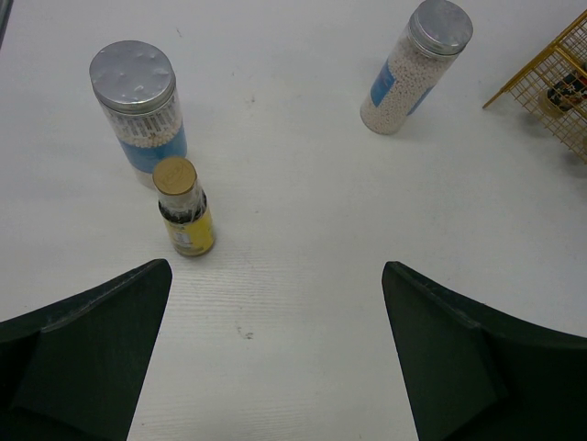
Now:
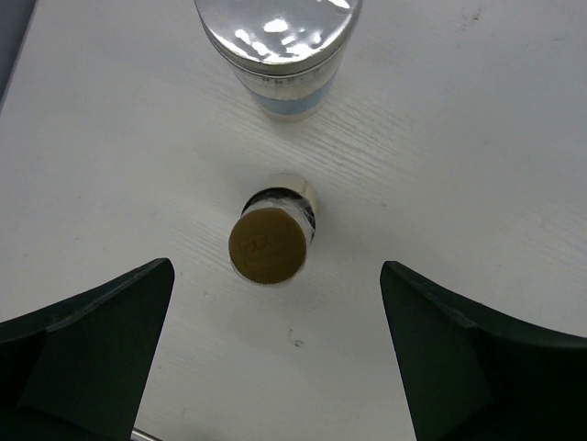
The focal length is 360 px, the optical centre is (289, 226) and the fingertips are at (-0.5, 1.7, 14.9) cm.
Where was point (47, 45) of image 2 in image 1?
out of view
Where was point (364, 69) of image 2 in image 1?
[206, 143]
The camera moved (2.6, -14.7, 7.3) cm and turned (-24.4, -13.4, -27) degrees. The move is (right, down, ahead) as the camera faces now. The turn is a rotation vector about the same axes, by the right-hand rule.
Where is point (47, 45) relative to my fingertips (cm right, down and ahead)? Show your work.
Same point in image 1: out of view, so can't triangulate
Depth ≈ 26.1 cm
Right of the camera ≈ -17.9 cm
Down from the camera ≈ -13.3 cm
From the fingertips = (right, down, depth) - fingertips = (-17.9, -13.3, 26.1) - (-0.5, 1.7, 14.9) = (-17.4, -15.0, 11.2) cm
If I closed now, would that point be between the fingertips? no
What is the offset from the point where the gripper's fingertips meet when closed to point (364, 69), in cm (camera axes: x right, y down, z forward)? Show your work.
Same point in image 1: (206, 143)
Lens distortion: small
With the camera's turn undone = (206, 143) rotated by (24.4, 13.4, 27) degrees = (379, -57)
Shift in y = -57 - 69 = -126 px
Pixels from centre = -57 - 226 = -283 px
Depth = (focal length × move down - pixels from centre × move ahead) / shift = (360 × (-14.7) - (-283) × 7.3) / (-126) = (-5292 - (-2065.9)) / (-126) = -3226.1 / (-126) = 25.6 cm
Right of the camera ≈ 5.4 cm
Down from the camera ≈ -11.3 cm
From the fingertips = (right, down, depth) - fingertips = (5.4, -11.3, 25.6) - (-0.5, 1.7, 14.9) = (5.9, -13.0, 10.7) cm
If I closed now, would that point be between the fingertips? no
